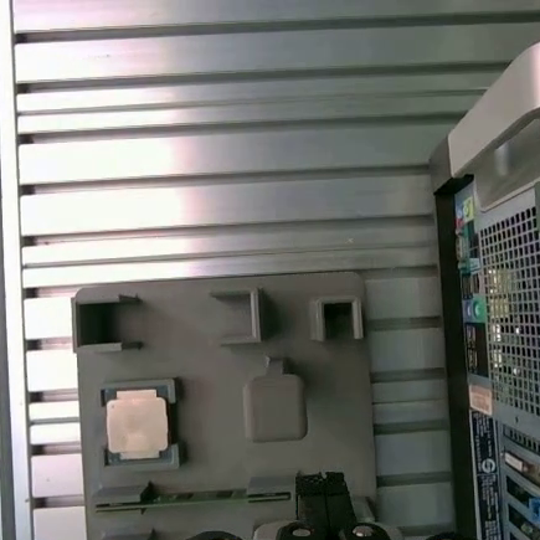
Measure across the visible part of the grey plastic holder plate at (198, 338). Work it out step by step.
Actual size ≈ 21.7 cm
Edge pixels: (82, 426), (371, 407)
Size in the image = √((371 − 82)² + (426 − 407)²) = 290 px
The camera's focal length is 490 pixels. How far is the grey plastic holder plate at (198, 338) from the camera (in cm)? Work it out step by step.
Depth = focal length × actual size / size in the image = 490 × 21.7 / 290 = 36.7 cm
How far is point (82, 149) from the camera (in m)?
0.380
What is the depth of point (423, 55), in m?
0.387
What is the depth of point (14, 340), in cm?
37.4
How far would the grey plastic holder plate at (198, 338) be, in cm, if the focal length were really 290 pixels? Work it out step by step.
Depth = focal length × actual size / size in the image = 290 × 21.7 / 290 = 21.7 cm
